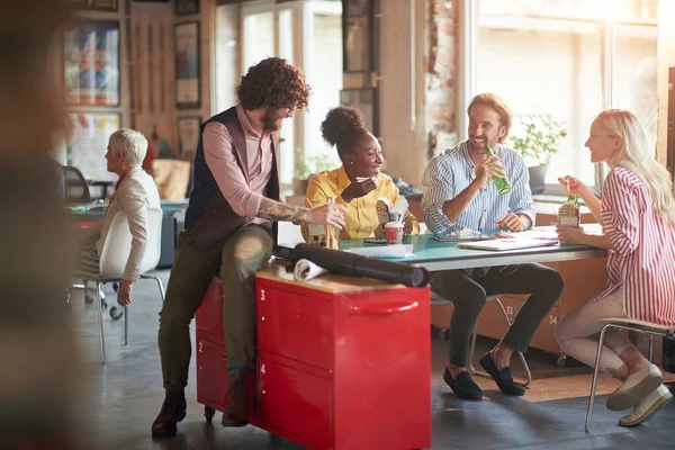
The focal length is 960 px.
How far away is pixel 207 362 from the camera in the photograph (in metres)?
3.87

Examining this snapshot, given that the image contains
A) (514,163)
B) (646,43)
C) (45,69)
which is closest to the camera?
(45,69)

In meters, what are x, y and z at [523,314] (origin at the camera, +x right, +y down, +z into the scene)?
(0.84, 0.40, 4.30)

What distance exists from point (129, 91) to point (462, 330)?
7995 millimetres

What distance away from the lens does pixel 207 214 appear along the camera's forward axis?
11.9 feet

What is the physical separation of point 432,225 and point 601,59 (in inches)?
105

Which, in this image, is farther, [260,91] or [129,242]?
[129,242]

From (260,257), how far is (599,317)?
1.38 meters

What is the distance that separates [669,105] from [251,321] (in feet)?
8.21

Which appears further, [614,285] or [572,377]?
[572,377]

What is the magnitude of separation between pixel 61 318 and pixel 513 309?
4986mm

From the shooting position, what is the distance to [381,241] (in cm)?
391

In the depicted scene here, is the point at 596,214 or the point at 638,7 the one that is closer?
the point at 596,214

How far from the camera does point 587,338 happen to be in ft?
13.1

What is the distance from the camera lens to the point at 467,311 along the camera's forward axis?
418 cm

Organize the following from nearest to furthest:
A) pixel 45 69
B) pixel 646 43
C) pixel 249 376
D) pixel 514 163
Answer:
pixel 45 69
pixel 249 376
pixel 514 163
pixel 646 43

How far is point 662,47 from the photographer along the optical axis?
190 inches

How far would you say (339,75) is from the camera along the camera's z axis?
9.68 m

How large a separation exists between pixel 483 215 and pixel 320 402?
5.22ft

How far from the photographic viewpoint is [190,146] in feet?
36.1

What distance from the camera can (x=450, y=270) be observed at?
14.1 feet

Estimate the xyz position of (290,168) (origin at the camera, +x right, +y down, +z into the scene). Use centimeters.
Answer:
(-49, -60, 1004)

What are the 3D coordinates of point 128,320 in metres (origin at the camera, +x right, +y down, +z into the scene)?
(-1.41, 0.64, 6.48)
